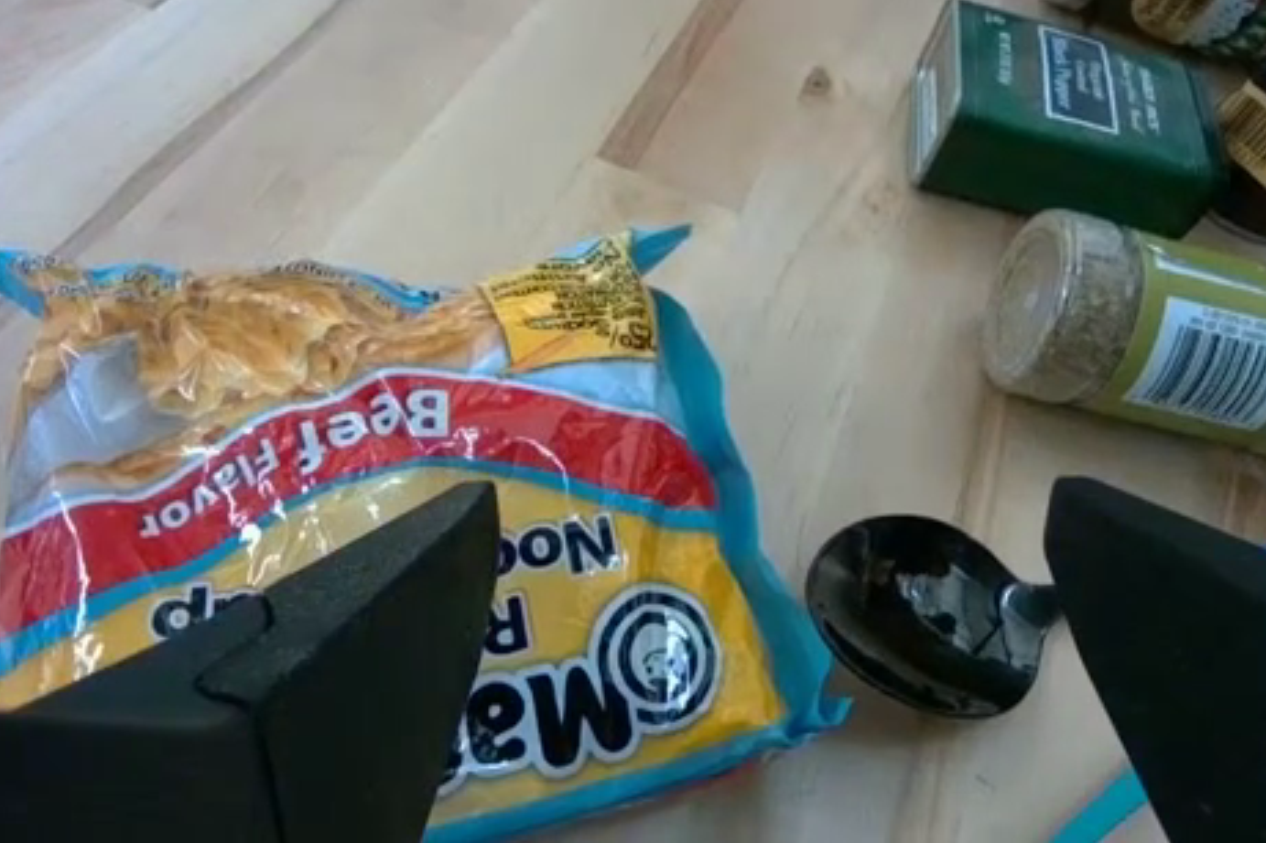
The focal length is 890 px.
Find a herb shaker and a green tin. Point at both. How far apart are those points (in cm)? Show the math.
Herb shaker: at (1160, 333), depth ≈ 19.4 cm
Green tin: at (1061, 119), depth ≈ 24.3 cm
Gap in the image plane ≈ 6.0 cm
Depth gap = 24.3 − 19.4 = 4.9 cm
Straight-line distance = √(gap in the image plane² + depth gap²) = √(6.0² + 4.9²) = 7.7 cm
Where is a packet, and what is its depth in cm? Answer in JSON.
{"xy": [256, 407], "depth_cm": 14.5}
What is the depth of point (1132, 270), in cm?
19.5
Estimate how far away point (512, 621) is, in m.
0.137
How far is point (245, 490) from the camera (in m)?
0.138
